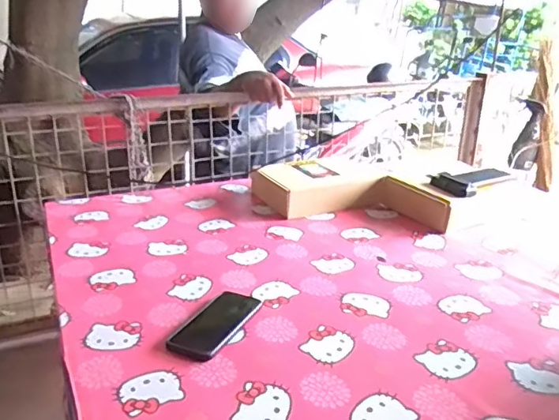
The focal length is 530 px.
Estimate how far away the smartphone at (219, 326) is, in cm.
81.9
